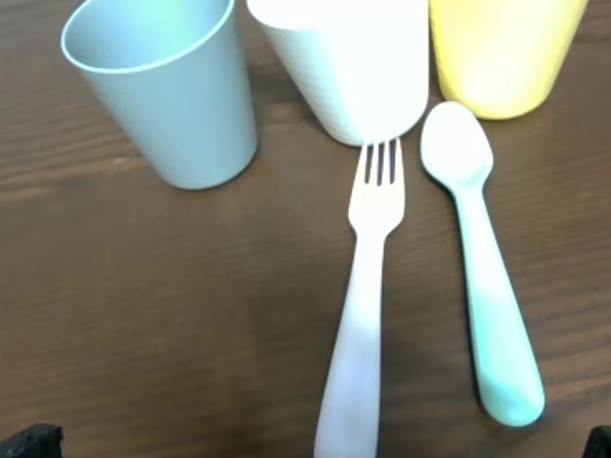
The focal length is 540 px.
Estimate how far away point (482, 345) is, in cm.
20.0
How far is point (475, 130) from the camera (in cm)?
26.1
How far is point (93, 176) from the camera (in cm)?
30.2
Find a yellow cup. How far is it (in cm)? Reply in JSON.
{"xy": [503, 7], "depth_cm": 21.7}
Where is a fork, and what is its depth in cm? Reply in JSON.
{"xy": [349, 420], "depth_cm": 19.2}
